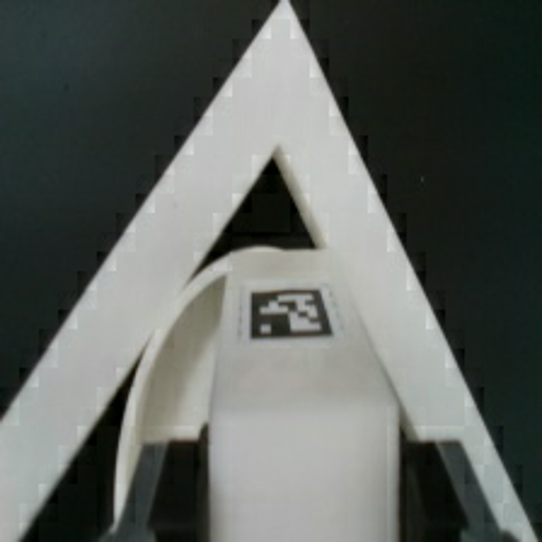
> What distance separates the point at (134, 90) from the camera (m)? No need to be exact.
0.16 m
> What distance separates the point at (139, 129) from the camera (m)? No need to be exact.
0.16 m
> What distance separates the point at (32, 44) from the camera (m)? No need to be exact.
0.15 m
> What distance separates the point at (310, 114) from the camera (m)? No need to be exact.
0.13 m
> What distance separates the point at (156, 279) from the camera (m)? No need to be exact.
0.13 m
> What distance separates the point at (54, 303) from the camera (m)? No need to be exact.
0.16 m
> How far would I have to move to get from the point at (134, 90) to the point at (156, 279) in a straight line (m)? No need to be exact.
0.05 m
